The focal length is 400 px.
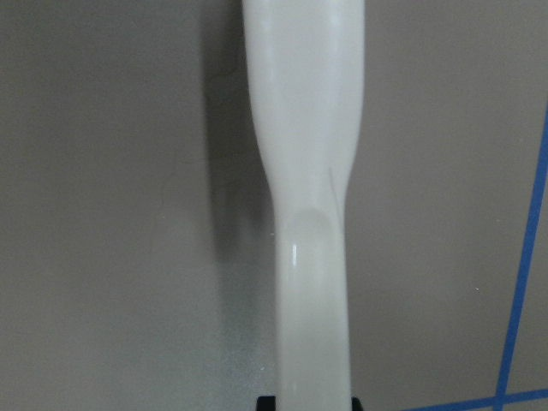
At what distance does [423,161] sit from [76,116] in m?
0.225

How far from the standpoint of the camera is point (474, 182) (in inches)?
11.44

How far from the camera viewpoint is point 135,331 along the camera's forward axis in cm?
26.7

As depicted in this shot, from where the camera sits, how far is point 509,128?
0.937ft

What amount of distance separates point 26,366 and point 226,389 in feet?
0.441

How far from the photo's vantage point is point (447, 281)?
30.7 centimetres

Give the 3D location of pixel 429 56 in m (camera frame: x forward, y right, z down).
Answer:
(0.261, 0.102, -0.097)

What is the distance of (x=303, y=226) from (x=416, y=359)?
9.95 inches

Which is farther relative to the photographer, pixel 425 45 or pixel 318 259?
pixel 425 45

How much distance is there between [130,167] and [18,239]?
8.0cm

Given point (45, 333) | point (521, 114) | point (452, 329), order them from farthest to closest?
point (452, 329), point (521, 114), point (45, 333)

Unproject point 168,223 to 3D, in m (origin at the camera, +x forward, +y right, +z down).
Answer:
(0.254, -0.068, 0.012)

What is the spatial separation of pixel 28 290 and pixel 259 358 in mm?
161

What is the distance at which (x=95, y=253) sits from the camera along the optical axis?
0.818 ft

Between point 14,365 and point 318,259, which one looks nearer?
point 318,259

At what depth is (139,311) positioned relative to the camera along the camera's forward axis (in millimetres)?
264

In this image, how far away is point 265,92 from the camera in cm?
11.9

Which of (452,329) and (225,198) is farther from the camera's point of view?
(452,329)

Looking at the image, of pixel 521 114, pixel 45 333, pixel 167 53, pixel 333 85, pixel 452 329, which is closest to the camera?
pixel 333 85

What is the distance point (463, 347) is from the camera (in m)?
0.325

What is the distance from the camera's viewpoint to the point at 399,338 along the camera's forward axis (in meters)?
0.311

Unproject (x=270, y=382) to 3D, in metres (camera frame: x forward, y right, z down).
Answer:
(0.298, -0.004, 0.134)
